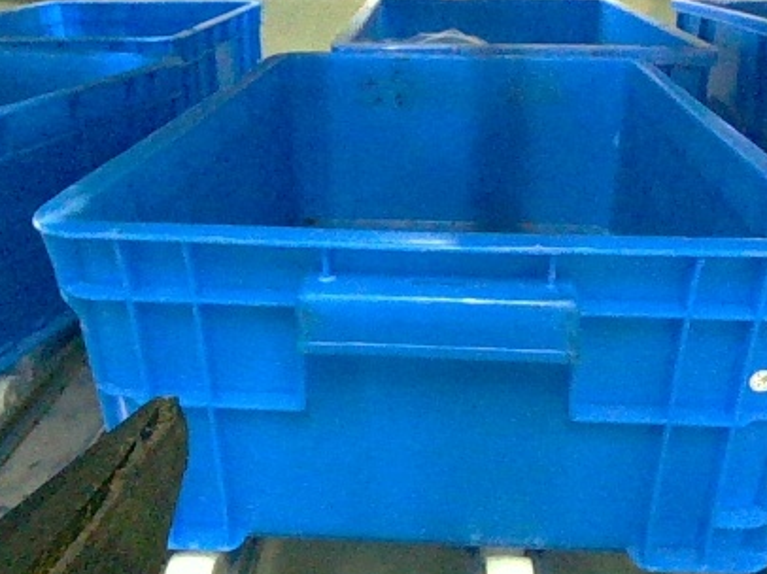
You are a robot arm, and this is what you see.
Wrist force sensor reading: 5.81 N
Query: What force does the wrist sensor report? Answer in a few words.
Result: 5.81 N
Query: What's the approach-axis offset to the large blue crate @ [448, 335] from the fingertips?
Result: ~14.6 cm
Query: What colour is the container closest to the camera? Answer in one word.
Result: Blue
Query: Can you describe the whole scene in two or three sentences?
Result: Several open-topped rectangular plastic bins, all the same colour, are arranged close together, with one filling most of the view. Its near wall has moulded ribs and a handle-like ledge in the middle. A dark, pointed object pokes in from the lower left corner.
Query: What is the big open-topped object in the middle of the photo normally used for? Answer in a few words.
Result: Storing and carrying items
